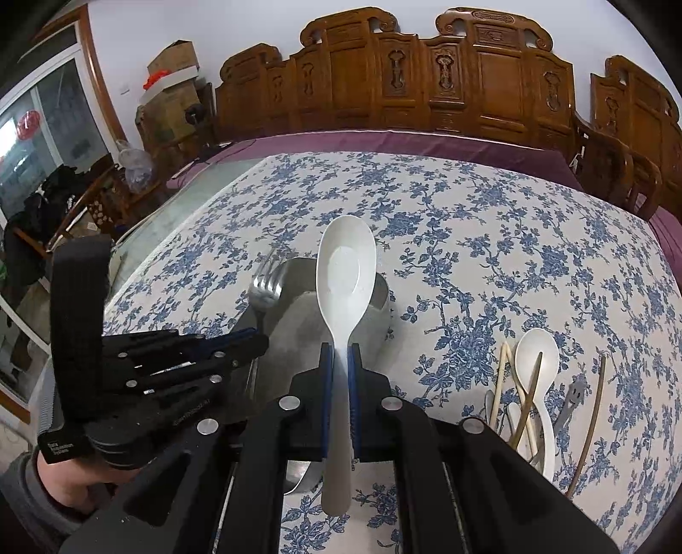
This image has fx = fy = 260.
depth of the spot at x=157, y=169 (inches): 51.9
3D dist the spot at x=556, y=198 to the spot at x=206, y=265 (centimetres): 65.3
